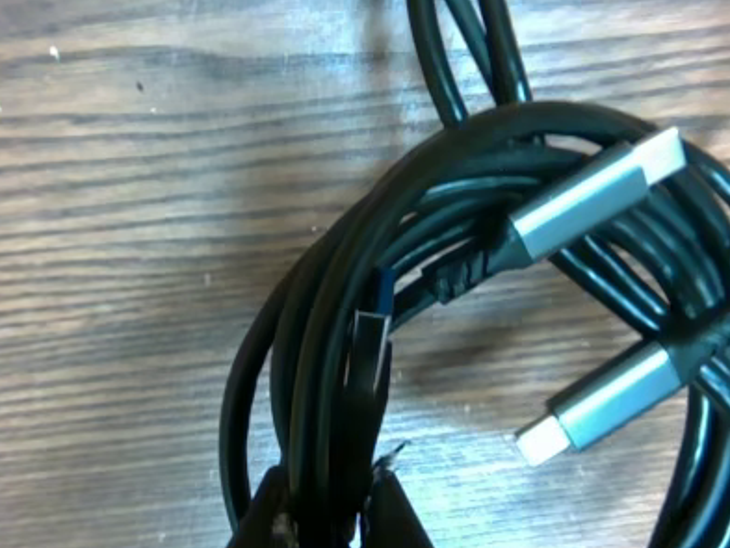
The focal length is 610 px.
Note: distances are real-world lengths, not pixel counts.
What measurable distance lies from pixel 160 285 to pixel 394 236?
75 mm

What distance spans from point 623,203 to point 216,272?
96mm

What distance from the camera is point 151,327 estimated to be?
0.16 m

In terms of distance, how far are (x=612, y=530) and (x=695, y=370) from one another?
86mm

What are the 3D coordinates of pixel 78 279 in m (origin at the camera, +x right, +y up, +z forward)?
(-0.074, -0.001, 0.152)

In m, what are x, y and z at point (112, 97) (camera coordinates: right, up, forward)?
(-0.061, 0.043, 0.144)

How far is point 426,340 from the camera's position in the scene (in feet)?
0.53

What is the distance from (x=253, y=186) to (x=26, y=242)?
59 mm

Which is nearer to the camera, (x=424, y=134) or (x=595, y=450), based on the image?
(x=424, y=134)

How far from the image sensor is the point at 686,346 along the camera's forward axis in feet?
0.38

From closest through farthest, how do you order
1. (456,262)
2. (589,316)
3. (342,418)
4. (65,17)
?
(342,418)
(456,262)
(65,17)
(589,316)

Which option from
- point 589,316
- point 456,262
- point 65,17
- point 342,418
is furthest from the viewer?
point 589,316

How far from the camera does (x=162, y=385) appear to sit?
159 mm

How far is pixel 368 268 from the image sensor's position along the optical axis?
0.327ft

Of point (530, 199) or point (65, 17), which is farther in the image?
point (65, 17)

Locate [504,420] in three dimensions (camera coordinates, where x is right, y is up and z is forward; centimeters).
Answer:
(3.9, -4.1, 16.9)

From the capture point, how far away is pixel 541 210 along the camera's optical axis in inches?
4.29

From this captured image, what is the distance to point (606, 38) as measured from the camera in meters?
0.15

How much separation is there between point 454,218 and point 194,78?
76mm

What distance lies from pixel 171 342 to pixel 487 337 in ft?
0.28

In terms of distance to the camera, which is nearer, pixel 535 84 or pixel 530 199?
pixel 530 199

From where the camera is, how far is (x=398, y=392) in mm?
165

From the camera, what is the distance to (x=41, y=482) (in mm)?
162
